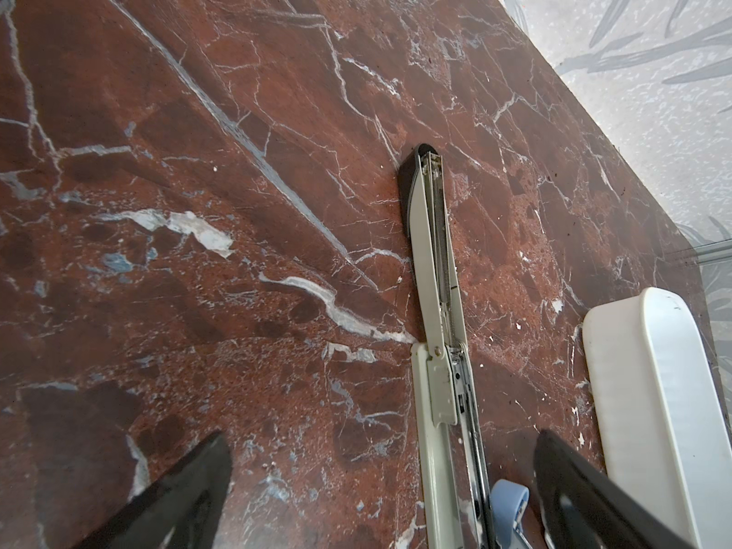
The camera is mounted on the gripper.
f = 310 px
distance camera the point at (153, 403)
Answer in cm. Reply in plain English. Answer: 14.1 centimetres from the camera.
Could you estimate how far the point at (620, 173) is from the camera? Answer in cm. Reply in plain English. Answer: The point at (620, 173) sits about 52.3 centimetres away.
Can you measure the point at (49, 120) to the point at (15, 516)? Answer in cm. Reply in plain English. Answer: 14.8 centimetres or so.
